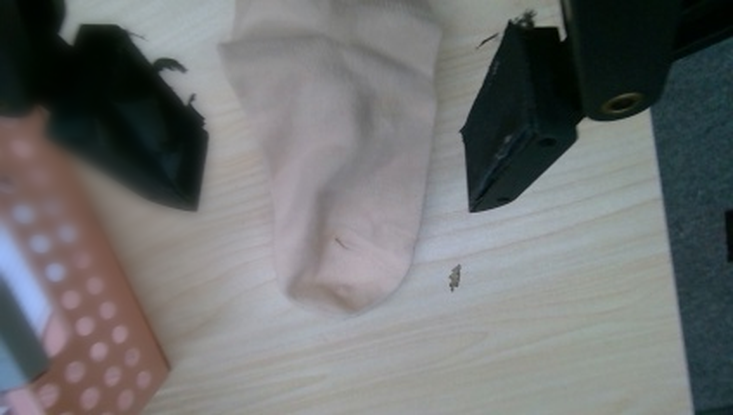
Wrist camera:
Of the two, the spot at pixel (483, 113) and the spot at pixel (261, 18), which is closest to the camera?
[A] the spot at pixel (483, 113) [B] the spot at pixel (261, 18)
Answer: A
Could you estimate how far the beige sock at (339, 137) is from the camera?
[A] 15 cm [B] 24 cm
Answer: A
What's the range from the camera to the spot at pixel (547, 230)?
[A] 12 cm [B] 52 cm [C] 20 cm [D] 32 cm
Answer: C
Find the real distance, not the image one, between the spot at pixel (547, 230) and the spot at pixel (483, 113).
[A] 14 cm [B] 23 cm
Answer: A
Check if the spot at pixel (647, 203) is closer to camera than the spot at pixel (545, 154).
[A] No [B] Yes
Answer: A
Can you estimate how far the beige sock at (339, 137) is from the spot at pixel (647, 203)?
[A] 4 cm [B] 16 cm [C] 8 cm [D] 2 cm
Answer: B
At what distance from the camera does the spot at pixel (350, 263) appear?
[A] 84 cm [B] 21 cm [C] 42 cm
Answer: B
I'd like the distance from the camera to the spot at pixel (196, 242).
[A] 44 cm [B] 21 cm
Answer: B
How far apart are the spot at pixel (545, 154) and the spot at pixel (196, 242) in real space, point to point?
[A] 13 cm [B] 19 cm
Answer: B
